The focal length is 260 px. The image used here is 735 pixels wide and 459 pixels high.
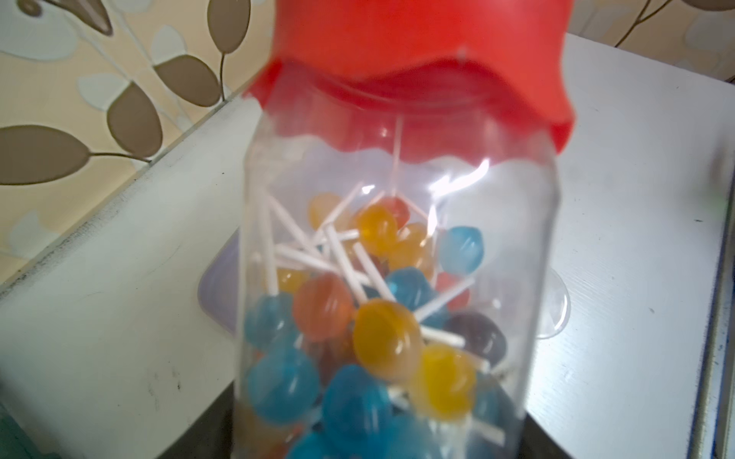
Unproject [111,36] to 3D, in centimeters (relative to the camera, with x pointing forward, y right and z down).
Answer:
(32.9, -32.8, -23.1)

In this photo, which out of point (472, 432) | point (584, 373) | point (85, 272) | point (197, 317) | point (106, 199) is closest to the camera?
point (472, 432)

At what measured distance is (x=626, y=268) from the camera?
303 mm

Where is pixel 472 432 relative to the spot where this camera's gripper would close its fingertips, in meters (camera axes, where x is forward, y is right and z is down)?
(0.041, 0.056, 0.051)

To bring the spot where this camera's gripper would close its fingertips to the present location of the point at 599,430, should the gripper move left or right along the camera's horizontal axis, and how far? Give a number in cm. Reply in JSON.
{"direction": "right", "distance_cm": 22.0}

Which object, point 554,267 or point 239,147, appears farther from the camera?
point 239,147

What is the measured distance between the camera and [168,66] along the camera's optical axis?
1.287ft

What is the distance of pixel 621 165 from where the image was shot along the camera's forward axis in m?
0.361

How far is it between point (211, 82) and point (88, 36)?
0.156m

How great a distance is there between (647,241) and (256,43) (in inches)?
26.50

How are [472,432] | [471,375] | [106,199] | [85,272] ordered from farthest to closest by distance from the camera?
[106,199] → [85,272] → [472,432] → [471,375]

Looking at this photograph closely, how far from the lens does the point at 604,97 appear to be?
0.415 metres

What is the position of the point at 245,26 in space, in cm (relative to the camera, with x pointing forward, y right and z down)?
(45.4, -21.5, -33.7)

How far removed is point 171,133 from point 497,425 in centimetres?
55.9

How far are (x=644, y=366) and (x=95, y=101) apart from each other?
716mm

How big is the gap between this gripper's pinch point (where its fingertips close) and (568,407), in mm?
275

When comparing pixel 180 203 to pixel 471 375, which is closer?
pixel 471 375

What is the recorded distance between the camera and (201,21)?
40.0cm

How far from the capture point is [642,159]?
36.3 cm

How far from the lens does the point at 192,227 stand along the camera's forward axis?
0.354m

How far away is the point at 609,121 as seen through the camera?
0.394 m

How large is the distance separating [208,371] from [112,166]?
339 millimetres

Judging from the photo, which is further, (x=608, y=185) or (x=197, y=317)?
(x=608, y=185)

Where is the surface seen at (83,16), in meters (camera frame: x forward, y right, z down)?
(0.303, -0.335, -0.235)

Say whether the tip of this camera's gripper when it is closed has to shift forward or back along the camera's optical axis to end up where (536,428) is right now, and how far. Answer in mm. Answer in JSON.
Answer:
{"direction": "back", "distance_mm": 31}

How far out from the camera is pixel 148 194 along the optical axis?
0.382 m

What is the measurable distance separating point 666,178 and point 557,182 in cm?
14.4
